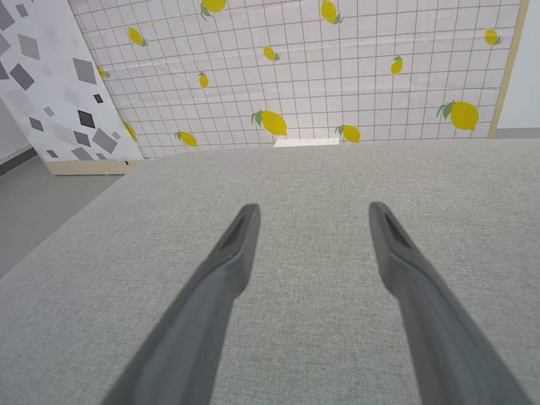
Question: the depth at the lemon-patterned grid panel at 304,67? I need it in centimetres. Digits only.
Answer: 78

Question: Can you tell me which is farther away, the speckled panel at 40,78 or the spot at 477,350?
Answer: speckled panel at 40,78

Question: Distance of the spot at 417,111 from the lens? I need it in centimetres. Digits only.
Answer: 76

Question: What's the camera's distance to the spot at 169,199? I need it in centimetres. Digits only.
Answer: 35

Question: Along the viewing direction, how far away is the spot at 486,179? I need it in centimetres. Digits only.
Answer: 25

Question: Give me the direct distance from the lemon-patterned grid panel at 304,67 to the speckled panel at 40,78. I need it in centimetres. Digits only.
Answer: 98

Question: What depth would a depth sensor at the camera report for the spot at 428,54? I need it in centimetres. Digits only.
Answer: 67

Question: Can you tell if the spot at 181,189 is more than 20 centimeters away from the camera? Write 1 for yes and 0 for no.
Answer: 1

